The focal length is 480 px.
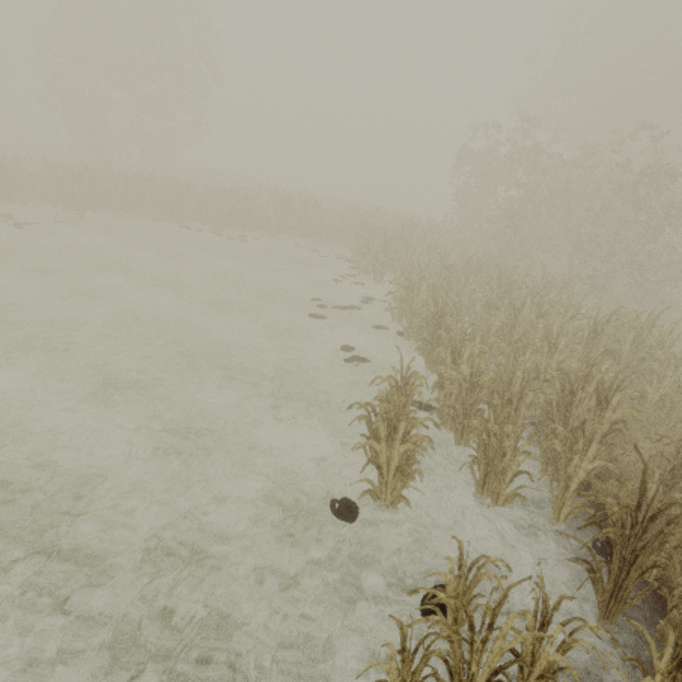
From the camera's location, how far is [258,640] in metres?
4.55

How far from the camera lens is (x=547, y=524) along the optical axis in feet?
20.8

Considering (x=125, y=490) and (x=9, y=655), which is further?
(x=125, y=490)

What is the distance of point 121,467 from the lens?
6856 mm

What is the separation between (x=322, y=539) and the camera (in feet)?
19.5

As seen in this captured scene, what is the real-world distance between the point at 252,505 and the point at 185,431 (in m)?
2.14

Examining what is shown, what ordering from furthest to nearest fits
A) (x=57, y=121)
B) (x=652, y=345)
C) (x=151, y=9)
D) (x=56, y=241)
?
1. (x=57, y=121)
2. (x=151, y=9)
3. (x=56, y=241)
4. (x=652, y=345)

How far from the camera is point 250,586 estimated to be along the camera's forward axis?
517cm

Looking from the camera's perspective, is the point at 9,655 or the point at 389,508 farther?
the point at 389,508

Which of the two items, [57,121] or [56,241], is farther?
[57,121]

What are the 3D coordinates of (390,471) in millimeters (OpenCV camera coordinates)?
(632, 1693, 5983)

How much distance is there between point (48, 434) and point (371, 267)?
1304 cm

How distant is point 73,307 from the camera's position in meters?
12.2

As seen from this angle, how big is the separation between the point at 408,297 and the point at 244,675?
913 centimetres

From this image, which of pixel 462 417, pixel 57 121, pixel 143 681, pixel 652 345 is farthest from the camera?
pixel 57 121

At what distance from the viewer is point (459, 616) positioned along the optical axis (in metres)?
4.45

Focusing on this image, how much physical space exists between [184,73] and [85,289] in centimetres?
2473

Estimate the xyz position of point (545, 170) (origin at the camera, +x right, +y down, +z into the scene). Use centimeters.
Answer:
(889, -722, 2190)

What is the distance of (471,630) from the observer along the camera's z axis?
10.8 feet

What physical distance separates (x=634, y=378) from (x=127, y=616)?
10450mm

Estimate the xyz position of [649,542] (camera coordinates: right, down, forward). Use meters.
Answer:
(2.92, 1.92, 4.36)

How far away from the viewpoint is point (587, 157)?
2056 cm
